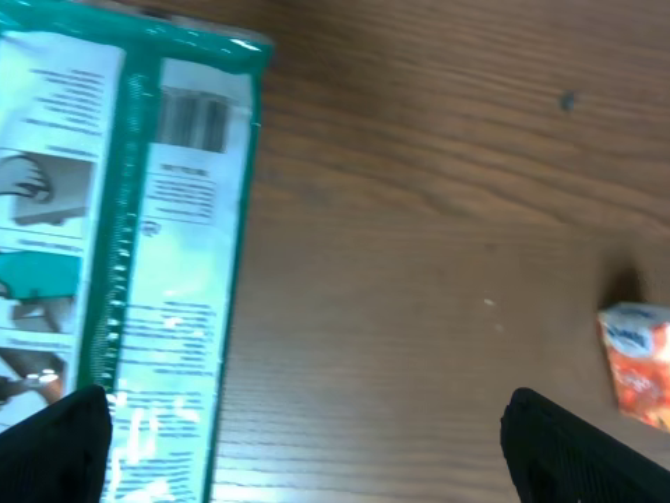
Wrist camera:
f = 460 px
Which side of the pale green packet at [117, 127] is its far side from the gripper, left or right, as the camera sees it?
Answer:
Left
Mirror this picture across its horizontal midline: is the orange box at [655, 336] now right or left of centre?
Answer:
Right
